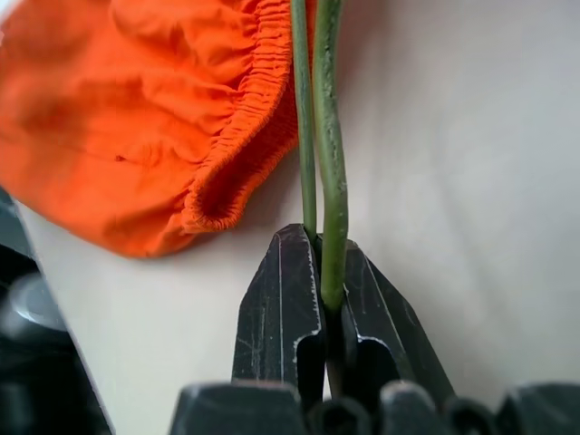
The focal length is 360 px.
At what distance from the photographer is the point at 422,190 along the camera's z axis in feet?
0.386

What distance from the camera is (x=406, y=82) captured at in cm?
12.7

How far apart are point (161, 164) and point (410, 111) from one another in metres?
0.102

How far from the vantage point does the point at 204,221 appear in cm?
12.1

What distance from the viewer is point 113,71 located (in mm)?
178

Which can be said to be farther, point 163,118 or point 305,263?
point 163,118

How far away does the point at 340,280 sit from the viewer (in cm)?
6.4

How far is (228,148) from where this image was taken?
0.386ft

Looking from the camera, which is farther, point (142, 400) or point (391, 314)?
point (142, 400)

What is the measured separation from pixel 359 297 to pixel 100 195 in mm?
146

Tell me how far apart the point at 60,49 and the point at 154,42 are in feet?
0.246

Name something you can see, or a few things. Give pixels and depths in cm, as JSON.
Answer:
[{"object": "gathered waistband", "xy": [244, 144], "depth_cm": 11.9}]

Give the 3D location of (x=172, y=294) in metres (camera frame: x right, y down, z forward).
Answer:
(-0.047, 0.032, 0.148)

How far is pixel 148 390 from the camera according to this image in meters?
0.142

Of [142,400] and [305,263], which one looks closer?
[305,263]

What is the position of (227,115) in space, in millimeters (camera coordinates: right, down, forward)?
(-22, -38, 133)

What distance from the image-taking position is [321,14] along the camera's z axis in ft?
0.197
